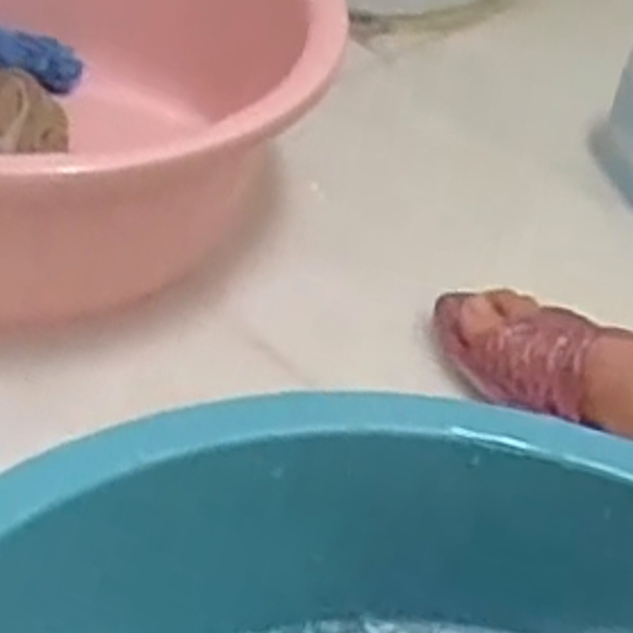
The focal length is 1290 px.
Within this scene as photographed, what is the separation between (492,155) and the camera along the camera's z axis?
949 mm

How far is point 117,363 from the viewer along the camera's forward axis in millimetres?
682

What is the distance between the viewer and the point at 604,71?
40.79 inches

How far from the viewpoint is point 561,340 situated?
2.255 feet

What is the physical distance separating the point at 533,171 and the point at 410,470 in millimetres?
541

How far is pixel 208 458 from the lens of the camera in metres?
0.41

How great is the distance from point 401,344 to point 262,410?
344 mm

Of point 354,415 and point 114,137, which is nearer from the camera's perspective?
point 354,415

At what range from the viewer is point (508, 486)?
44.5 cm

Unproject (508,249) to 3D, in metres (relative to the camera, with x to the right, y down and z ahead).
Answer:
(0.126, -0.045, 0.861)

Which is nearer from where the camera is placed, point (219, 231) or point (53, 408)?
point (53, 408)

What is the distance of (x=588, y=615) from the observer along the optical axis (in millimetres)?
465

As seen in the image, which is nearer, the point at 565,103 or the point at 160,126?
the point at 160,126

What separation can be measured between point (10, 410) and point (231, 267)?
0.16m

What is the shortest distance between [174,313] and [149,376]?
0.05m

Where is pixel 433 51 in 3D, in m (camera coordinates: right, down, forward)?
(0.091, -0.205, 0.997)

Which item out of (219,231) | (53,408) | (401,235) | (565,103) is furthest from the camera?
(565,103)

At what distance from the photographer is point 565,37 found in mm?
1060

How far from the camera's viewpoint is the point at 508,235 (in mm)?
870

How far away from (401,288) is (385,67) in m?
0.24

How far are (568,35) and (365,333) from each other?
426mm

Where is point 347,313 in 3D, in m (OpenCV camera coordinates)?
(0.018, -0.002, 0.772)

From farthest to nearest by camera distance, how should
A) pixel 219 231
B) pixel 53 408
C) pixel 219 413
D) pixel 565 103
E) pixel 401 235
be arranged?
pixel 565 103 > pixel 401 235 > pixel 219 231 > pixel 53 408 > pixel 219 413
